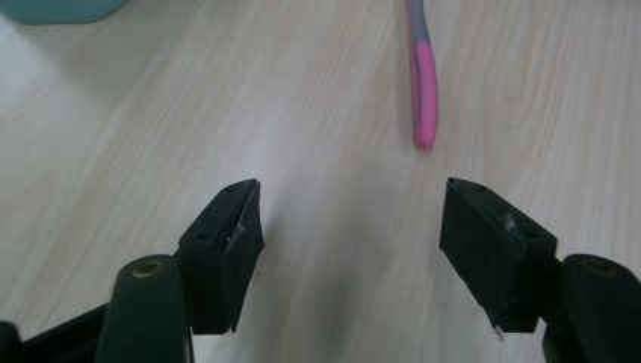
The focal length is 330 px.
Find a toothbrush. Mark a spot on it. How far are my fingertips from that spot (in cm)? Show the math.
Where the fingertips would meet: pixel (348, 203), depth ≈ 11.4 cm
Toothbrush: pixel (421, 56), depth ≈ 14.3 cm
Forward = object depth - fingertip depth = 14.3 - 11.4 = 2.9 cm
Right of the fingertips ≈ 3.4 cm
Down from the fingertips ≈ -6.2 cm
Distance = √(forward² + right² + down²) = √(2.9² + 3.4² + (-6.2)²) = 7.6 cm
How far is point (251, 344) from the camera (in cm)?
11.6
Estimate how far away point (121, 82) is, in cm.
14.2
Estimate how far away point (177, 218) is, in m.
0.126
